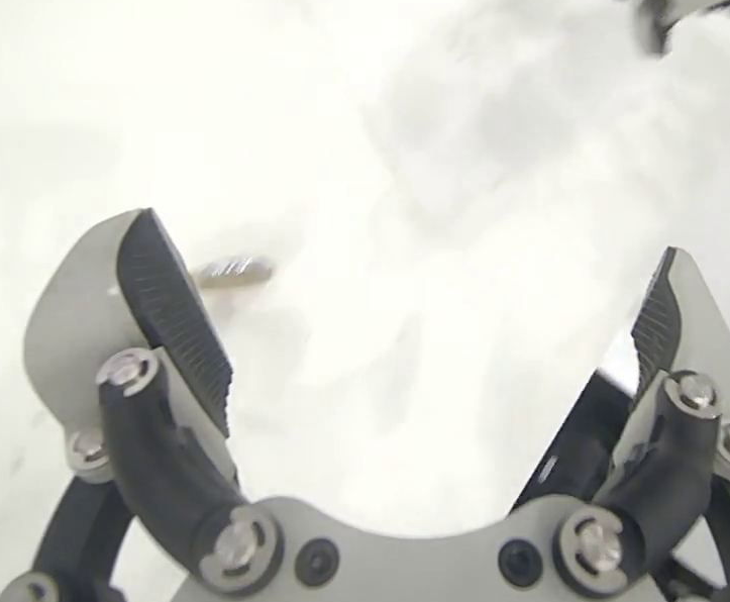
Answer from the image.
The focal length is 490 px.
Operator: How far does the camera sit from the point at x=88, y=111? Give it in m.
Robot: 0.283
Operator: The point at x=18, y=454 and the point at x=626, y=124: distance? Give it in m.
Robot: 0.499
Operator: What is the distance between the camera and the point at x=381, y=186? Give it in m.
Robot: 0.332
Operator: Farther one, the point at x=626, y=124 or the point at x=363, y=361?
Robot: point at x=626, y=124
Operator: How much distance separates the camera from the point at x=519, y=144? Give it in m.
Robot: 0.366
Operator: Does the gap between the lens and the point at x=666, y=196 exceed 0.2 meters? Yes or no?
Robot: Yes.
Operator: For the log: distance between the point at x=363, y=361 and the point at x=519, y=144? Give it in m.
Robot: 0.209
